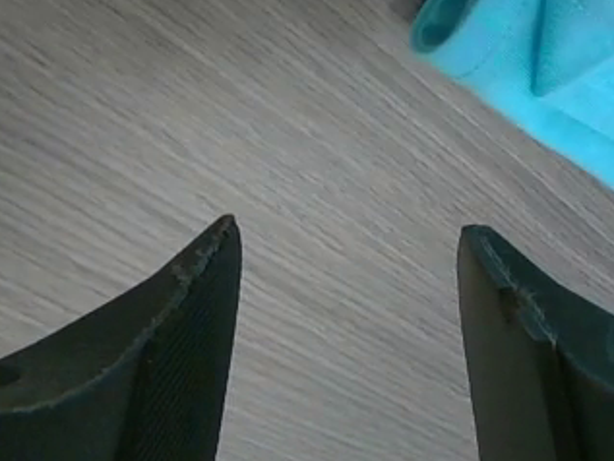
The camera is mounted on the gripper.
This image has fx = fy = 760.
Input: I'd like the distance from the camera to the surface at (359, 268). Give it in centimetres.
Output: It's 22.0cm away.
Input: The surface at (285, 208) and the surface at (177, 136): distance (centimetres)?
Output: Approximately 3.5cm.
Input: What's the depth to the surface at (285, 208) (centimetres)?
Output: Looks like 20.3cm.
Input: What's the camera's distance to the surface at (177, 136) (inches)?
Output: Close to 7.3in.
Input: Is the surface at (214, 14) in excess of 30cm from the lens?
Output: No
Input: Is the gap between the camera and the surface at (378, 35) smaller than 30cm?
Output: Yes
